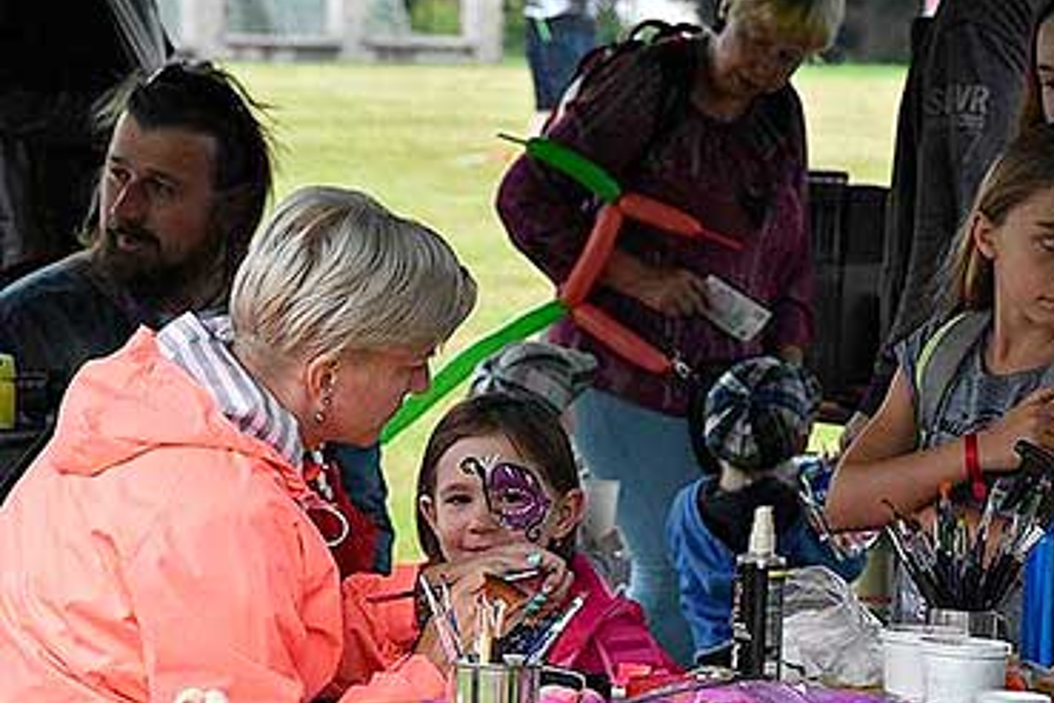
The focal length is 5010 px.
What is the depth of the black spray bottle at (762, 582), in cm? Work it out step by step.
Endpoints: (764, 505), (755, 679)
Actual size ≈ 18.3 cm
Size in the image = √((764 - 755)² + (679 - 505)²) = 174 px
Distance from the camera = focal length · actual size / size in the image = 5010 · 18.3 / 174 = 526.9 cm
